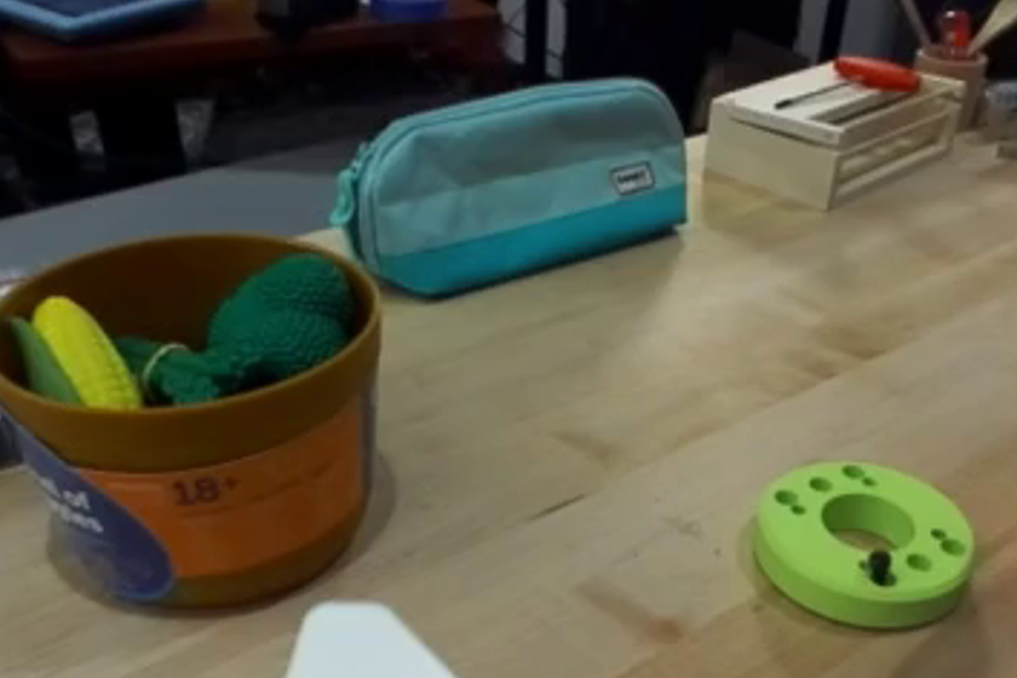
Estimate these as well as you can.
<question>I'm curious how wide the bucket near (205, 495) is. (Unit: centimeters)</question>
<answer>12.0</answer>
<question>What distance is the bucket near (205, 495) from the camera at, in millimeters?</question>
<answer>351</answer>
